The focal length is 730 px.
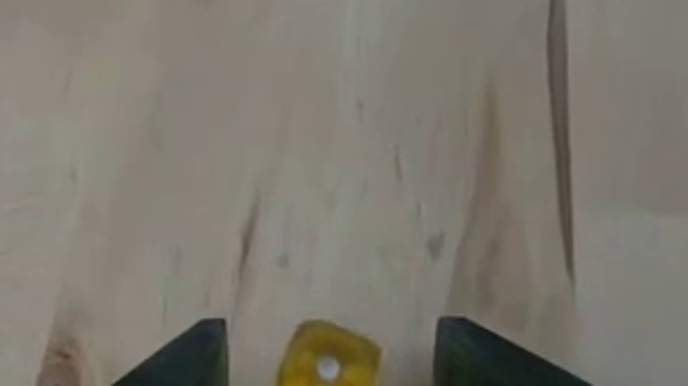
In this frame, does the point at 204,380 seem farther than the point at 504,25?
No

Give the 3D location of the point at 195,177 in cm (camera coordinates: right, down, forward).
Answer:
(-2.8, -0.3, 13.4)

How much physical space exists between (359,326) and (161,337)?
34 mm

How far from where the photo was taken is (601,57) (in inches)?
5.82

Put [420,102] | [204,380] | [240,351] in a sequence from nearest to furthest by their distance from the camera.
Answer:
[204,380], [240,351], [420,102]

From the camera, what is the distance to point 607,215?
0.133m

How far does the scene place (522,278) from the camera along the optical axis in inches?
5.02

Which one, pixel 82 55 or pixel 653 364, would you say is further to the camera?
pixel 82 55

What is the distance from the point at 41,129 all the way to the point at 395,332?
0.078 m

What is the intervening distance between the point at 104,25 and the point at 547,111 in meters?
0.090

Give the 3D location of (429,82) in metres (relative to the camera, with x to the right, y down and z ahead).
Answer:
(0.016, -0.021, 0.145)

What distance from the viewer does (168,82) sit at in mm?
144

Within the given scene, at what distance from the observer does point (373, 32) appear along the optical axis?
0.150 meters

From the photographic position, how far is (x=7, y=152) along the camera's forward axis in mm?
136

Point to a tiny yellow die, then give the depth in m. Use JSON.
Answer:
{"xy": [325, 375], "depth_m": 0.109}

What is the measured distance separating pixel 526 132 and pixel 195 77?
0.212 ft

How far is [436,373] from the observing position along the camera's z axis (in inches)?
4.48

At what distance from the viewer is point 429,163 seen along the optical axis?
0.449 ft
